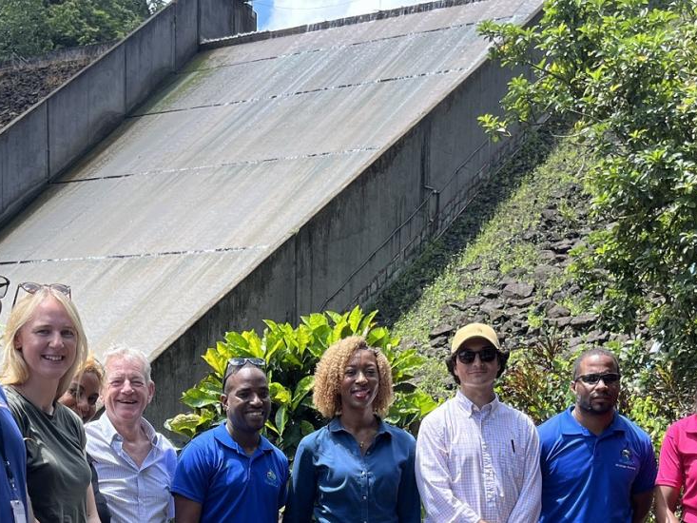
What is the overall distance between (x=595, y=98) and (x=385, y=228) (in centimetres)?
611

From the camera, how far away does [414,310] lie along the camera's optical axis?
1344 centimetres

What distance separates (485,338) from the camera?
5.52 metres

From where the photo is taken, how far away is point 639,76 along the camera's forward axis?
26.5 ft

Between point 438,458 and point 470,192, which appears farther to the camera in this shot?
point 470,192

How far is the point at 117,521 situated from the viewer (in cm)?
513

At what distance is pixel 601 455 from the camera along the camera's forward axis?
5.50 m

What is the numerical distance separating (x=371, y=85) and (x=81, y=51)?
1027 centimetres

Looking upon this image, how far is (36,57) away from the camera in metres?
26.6

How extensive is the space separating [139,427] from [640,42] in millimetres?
4757

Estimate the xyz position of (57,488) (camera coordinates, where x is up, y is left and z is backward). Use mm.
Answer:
(-825, 1058, -4008)

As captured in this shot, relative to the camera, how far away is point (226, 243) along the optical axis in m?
14.2

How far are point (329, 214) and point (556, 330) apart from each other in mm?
3396

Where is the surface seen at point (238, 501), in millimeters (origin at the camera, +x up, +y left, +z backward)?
(-1144, 525, -5273)

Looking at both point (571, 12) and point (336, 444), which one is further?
point (571, 12)

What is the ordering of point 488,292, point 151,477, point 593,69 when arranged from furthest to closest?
point 488,292, point 593,69, point 151,477

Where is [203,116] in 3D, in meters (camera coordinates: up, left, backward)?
(2.59, 2.58, -19.75)

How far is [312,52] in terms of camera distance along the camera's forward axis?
2099cm

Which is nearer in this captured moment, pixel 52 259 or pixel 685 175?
pixel 685 175

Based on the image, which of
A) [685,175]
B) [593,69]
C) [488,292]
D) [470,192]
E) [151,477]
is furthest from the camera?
[470,192]

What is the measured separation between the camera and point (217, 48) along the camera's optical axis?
2326cm

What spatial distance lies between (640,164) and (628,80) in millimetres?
733

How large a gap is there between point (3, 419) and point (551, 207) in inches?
465
